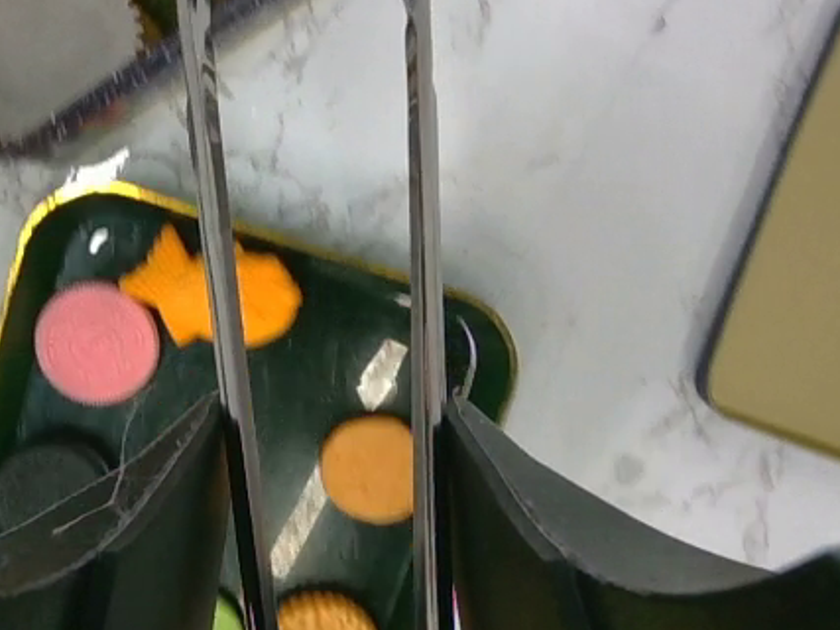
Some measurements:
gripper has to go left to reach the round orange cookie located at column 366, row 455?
No.
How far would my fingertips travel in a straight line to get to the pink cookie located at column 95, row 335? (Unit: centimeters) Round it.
16cm.
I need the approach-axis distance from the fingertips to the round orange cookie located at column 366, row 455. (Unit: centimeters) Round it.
7cm.
